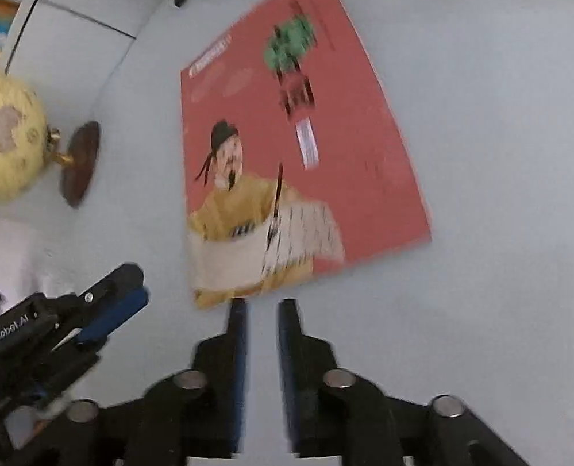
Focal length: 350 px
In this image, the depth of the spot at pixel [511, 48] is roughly 5.1 inches.
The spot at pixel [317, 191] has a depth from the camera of 7.6 inches.
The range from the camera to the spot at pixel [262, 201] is 8.5 inches.
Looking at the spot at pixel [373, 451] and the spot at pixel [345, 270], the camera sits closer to the spot at pixel [373, 451].
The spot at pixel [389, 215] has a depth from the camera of 6.5 inches.
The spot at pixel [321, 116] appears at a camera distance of 7.7 inches.
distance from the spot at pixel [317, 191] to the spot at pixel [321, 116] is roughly 1.7 inches
